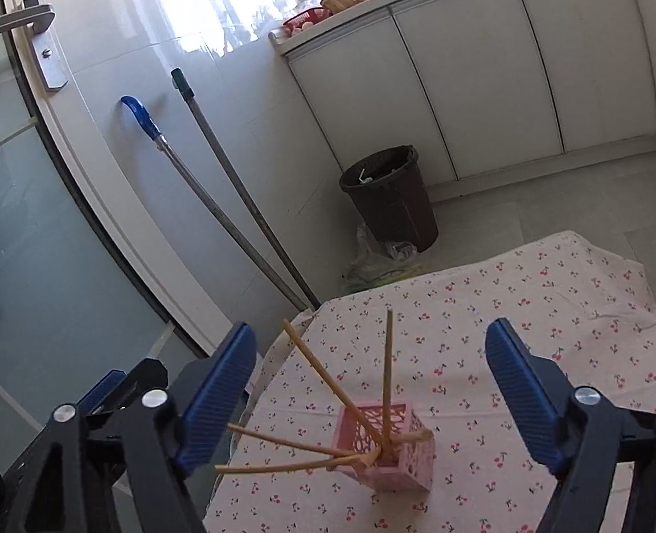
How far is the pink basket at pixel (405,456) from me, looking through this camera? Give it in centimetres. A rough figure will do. The camera is separated from the pink basket at pixel (405,456) by 28 cm.
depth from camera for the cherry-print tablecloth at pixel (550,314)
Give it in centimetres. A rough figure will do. Measured from the camera, the cherry-print tablecloth at pixel (550,314) is 39 cm away.
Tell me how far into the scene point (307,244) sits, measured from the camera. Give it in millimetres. The distance from the camera to point (307,244) is 1027 mm.
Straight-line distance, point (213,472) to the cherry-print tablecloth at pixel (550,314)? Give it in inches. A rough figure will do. Between point (213,472) and the cherry-print tablecloth at pixel (550,314), the distance is 22 in.
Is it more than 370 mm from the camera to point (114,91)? Yep.
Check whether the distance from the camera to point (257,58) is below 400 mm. Nope.
